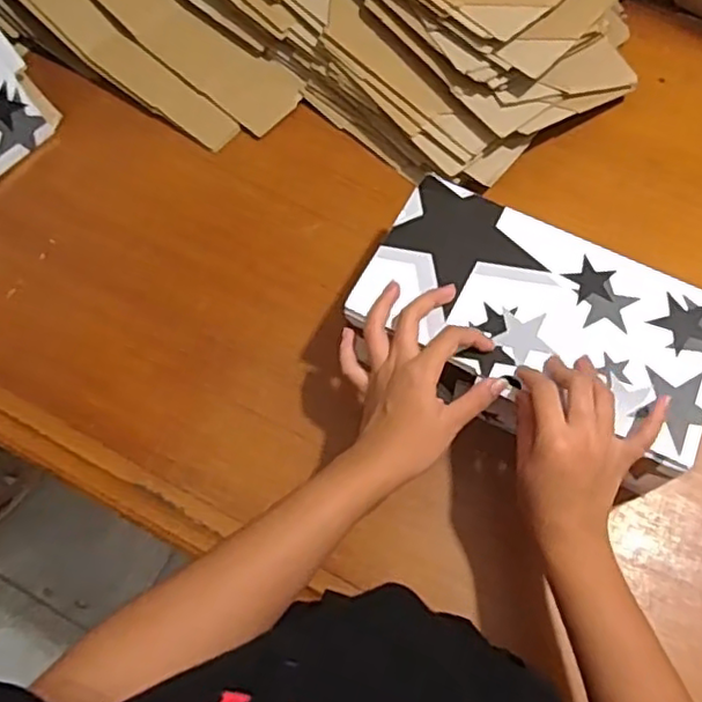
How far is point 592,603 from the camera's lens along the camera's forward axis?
1.392ft

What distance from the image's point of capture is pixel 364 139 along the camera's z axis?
0.70m

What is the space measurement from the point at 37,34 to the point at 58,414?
0.41 m

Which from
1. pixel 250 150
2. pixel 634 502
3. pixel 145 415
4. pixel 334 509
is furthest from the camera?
pixel 250 150

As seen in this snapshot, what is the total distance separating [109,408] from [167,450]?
65 mm

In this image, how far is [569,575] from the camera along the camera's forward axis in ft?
1.44

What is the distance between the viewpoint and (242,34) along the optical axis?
0.73m

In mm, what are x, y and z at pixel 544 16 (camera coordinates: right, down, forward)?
(186, -325, 612)

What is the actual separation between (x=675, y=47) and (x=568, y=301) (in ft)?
1.42

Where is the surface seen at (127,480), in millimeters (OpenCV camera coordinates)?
(-174, 100, 600)

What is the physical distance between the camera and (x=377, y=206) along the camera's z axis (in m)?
0.68

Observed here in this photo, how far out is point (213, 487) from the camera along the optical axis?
1.974 ft

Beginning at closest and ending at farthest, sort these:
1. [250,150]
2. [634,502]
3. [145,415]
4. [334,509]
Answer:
[334,509]
[634,502]
[145,415]
[250,150]

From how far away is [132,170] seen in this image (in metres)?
0.71

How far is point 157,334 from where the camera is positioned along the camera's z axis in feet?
2.14

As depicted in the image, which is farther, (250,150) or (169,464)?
(250,150)

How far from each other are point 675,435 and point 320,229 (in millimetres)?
380

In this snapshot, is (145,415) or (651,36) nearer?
(145,415)

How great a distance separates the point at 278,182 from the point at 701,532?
1.666 feet

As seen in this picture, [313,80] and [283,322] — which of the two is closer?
[283,322]

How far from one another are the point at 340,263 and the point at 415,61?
0.693 ft

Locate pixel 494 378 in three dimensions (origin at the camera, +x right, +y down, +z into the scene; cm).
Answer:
(10.7, 2.0, 50.2)

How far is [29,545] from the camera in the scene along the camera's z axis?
53.86 inches
